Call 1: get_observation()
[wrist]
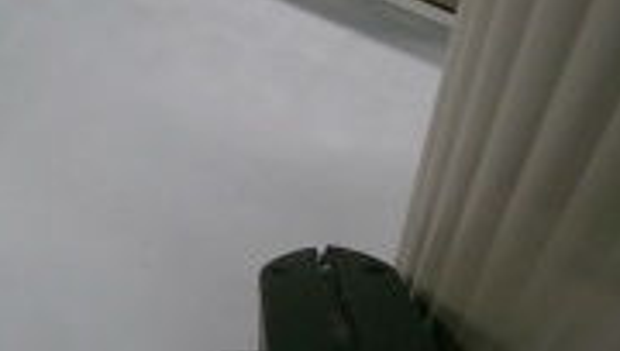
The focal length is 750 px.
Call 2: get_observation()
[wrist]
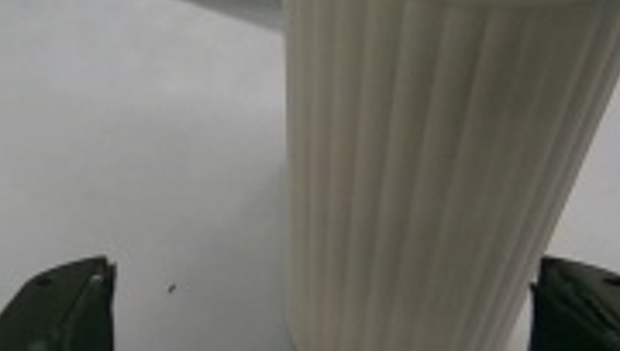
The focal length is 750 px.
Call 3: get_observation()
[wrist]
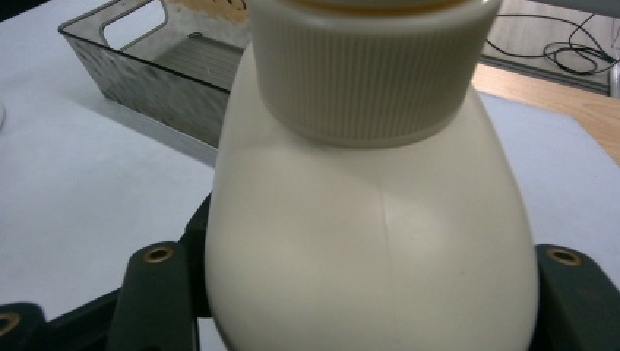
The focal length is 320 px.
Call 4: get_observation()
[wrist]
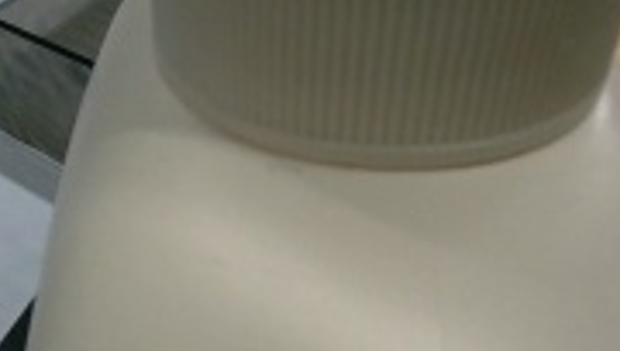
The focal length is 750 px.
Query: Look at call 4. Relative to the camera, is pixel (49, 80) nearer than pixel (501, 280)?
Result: No
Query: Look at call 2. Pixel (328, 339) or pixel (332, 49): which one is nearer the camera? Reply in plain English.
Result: Closer: pixel (332, 49)
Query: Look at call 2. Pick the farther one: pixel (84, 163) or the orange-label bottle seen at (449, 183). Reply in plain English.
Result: Pixel (84, 163) is deeper.
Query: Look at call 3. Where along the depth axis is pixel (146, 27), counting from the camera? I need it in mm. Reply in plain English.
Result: 435 mm, roughly.
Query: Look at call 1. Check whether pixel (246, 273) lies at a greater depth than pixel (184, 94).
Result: No
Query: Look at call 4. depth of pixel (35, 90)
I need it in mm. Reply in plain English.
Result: It's roughly 311 mm from the lens.
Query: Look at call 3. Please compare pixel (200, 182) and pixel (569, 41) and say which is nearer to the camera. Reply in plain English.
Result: Pixel (200, 182) is in front.
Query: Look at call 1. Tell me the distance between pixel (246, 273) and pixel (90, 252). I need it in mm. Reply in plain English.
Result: roughly 36 mm
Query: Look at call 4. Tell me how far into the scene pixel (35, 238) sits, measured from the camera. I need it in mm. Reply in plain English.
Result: Depth: 314 mm.
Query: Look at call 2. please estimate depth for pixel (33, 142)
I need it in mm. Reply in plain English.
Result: Estimated at 233 mm.
